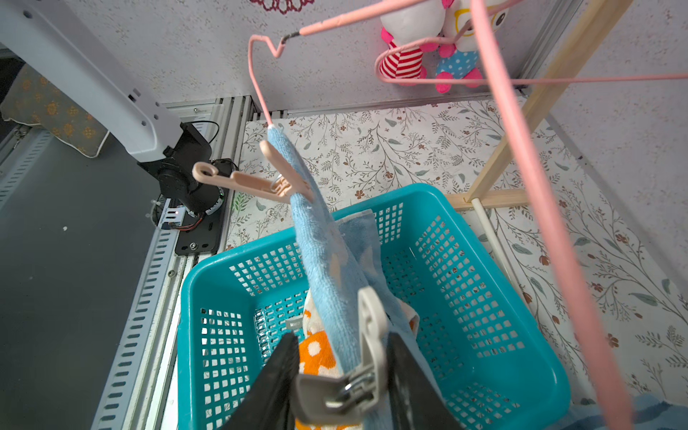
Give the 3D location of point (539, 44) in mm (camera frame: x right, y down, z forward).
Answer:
(483, -376, 582)

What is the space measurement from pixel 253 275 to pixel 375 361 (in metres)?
0.284

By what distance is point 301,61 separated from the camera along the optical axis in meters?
0.582

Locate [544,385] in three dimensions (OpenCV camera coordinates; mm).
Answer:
(197, 157, 232)

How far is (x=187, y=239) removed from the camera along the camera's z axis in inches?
16.67

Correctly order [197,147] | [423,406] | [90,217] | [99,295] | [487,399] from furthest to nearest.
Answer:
[90,217], [99,295], [197,147], [487,399], [423,406]

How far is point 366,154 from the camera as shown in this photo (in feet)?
1.721

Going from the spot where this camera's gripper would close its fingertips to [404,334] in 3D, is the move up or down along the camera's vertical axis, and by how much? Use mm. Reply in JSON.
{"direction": "down", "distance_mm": 55}

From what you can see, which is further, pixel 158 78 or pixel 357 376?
pixel 158 78

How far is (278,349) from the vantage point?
0.271 ft

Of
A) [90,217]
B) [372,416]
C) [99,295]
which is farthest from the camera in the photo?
[90,217]

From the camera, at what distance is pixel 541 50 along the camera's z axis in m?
0.584

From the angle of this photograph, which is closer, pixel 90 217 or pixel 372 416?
pixel 372 416

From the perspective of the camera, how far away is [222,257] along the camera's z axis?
11.81 inches

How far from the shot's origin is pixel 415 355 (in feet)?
0.664

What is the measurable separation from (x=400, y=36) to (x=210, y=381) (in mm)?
601

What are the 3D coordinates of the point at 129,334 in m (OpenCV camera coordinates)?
(-0.316, 0.172, 0.358)

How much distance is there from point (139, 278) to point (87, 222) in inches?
7.11

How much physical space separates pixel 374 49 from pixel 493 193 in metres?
0.408

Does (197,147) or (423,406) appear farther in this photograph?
(197,147)

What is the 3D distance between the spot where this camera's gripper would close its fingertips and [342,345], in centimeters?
1.7

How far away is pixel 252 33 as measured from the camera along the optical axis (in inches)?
20.81

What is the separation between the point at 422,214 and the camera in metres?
0.359

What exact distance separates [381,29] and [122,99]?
0.508 metres

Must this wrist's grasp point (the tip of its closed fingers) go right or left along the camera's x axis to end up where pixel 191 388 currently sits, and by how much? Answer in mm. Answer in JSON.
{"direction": "left", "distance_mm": 146}

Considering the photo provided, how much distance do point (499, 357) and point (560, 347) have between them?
125 millimetres

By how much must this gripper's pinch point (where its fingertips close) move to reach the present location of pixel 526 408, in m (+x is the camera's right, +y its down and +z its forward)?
(0.173, 0.122, 0.129)
